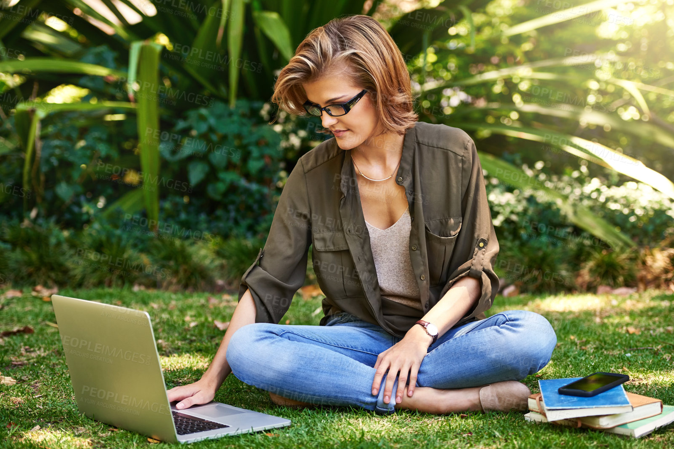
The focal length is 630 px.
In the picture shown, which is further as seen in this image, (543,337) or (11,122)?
(11,122)

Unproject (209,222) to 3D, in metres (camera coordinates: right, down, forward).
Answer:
(-1.12, -0.01, 5.48)

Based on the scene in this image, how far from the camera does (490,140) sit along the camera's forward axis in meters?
6.38

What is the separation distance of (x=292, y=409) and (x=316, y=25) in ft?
13.8

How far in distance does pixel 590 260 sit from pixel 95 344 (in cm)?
391

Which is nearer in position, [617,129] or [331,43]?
[331,43]

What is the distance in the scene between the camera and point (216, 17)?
4.91 m

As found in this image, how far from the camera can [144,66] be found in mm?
4427

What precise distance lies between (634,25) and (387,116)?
5.65 metres

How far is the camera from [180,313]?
3.60 metres

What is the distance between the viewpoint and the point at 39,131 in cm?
539

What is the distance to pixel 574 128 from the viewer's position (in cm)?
651

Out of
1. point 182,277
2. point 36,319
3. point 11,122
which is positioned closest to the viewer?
point 36,319

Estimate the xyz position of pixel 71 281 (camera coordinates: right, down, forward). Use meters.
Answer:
(-1.96, 0.42, 4.61)

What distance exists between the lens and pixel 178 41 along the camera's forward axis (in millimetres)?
5886

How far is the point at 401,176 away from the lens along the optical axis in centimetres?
221

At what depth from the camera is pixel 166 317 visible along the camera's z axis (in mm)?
3487

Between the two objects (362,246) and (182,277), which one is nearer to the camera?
(362,246)

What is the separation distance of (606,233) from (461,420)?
10.7 ft

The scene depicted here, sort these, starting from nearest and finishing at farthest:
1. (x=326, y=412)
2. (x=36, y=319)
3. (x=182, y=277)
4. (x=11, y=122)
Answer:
1. (x=326, y=412)
2. (x=36, y=319)
3. (x=182, y=277)
4. (x=11, y=122)

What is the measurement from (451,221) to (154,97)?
3000mm

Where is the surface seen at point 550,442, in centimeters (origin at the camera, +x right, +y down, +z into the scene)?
(55, 56, 161)

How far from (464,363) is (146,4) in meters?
5.55
